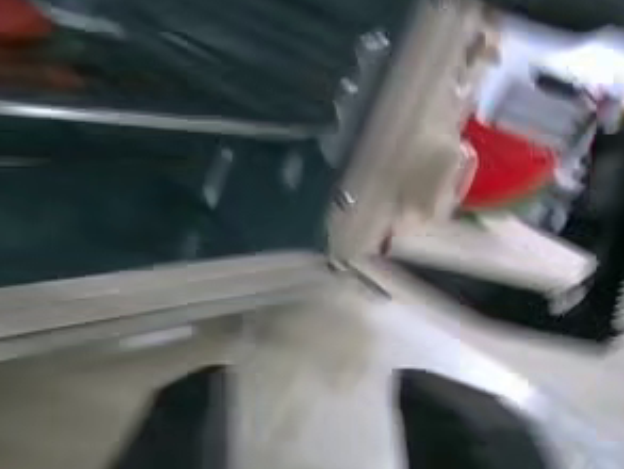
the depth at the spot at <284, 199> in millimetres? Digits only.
416
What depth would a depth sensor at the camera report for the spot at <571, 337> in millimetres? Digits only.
254
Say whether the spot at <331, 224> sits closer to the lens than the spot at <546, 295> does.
No.
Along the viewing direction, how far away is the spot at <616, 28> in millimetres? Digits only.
236
